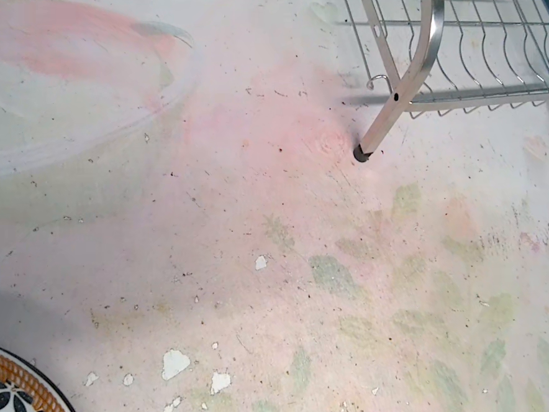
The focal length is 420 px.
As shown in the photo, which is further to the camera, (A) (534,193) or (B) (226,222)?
(A) (534,193)

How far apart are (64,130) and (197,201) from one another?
11.1 centimetres

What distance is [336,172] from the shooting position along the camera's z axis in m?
0.397

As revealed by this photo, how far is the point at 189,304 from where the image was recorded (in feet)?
1.029

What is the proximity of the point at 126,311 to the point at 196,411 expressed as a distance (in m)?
0.083

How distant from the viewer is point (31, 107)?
0.339 meters

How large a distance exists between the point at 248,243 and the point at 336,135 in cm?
14.3

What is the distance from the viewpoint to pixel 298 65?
0.433 metres

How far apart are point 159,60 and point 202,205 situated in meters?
0.133

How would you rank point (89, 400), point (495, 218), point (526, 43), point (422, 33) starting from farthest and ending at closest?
point (526, 43) > point (495, 218) > point (422, 33) > point (89, 400)

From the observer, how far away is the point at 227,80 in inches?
15.77

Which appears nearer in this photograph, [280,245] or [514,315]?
[280,245]

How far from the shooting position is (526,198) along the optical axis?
0.459m

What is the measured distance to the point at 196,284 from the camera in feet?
1.053

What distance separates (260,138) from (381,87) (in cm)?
15.8

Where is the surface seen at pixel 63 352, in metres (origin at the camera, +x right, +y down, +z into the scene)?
(-0.139, 0.092, 0.280)

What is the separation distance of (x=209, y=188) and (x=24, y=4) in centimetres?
20.7

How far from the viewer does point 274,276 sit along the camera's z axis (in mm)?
340

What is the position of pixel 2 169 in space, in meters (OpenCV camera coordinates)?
(-0.193, -0.023, 0.316)

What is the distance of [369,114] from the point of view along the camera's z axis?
1.430 feet

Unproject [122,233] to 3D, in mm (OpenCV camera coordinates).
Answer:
(-113, 21, 321)

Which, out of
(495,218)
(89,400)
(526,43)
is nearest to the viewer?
(89,400)

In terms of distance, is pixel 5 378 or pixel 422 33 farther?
pixel 422 33
